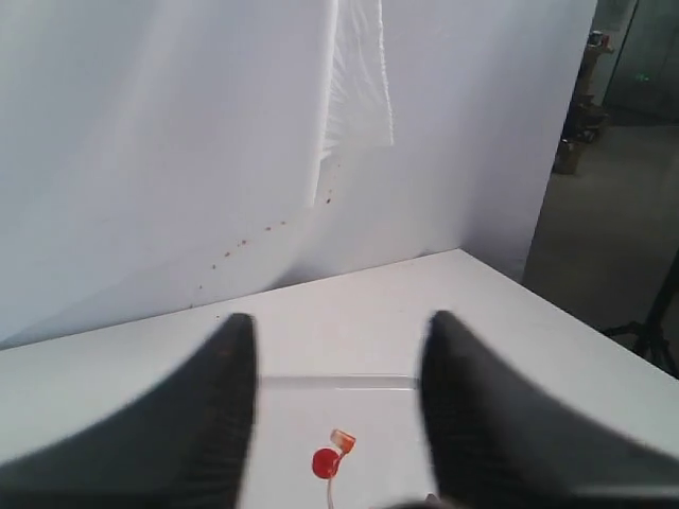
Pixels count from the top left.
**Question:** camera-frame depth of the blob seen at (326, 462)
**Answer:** 53cm

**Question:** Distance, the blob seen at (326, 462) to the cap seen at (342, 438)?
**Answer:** 4cm

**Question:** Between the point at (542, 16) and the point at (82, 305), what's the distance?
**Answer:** 81cm

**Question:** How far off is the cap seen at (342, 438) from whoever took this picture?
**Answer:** 56cm

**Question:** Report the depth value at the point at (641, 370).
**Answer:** 76cm

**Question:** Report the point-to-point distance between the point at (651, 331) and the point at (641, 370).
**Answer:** 79cm

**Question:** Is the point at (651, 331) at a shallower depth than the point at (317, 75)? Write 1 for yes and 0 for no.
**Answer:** 0

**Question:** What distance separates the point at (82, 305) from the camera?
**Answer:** 65cm

